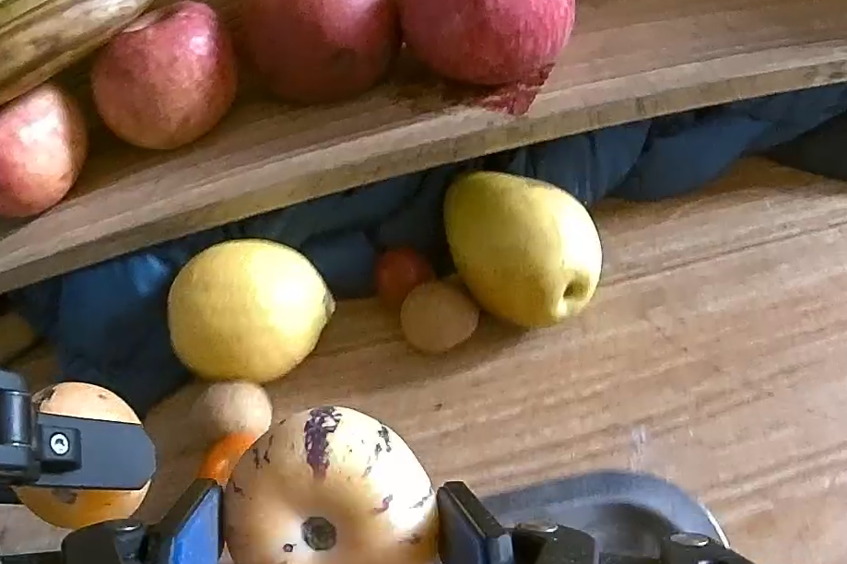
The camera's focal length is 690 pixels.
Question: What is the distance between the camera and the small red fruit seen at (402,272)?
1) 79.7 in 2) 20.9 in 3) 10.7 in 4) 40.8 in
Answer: 3

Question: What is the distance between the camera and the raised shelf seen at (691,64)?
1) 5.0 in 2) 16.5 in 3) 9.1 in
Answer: 3

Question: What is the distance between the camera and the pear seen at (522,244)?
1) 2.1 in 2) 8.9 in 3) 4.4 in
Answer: 2

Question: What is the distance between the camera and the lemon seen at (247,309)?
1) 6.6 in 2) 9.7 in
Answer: 2

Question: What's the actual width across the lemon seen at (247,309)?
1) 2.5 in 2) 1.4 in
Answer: 1

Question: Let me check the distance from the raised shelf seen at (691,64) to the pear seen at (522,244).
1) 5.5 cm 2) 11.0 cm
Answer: 2

